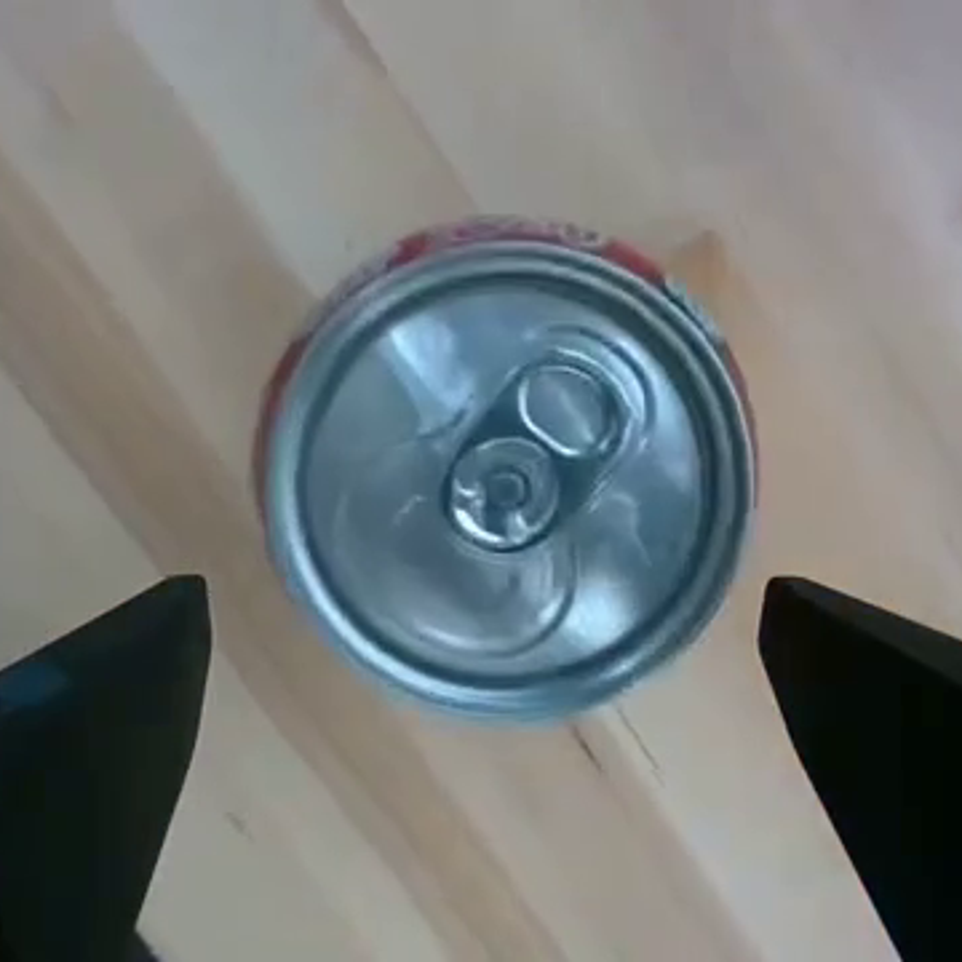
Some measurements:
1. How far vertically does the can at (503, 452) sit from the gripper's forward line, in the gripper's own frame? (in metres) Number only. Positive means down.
-0.024
